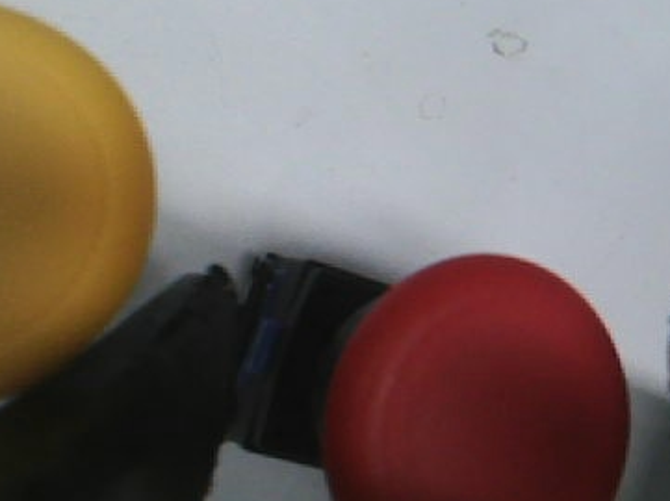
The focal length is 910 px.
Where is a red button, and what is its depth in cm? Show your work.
Position in the image: (479, 411)
Opposite edges: (325, 428), (628, 428)
Size in pixels = 628 - 325 = 303 px
Real size ≈ 3.8 cm
Distance from the camera = focal length · real size / size in pixels = 910 · 3.8 / 303 = 11.4 cm
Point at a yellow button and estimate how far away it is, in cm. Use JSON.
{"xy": [12, 175], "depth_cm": 8.8}
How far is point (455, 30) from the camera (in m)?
0.20
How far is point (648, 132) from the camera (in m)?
0.21
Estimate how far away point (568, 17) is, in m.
0.21
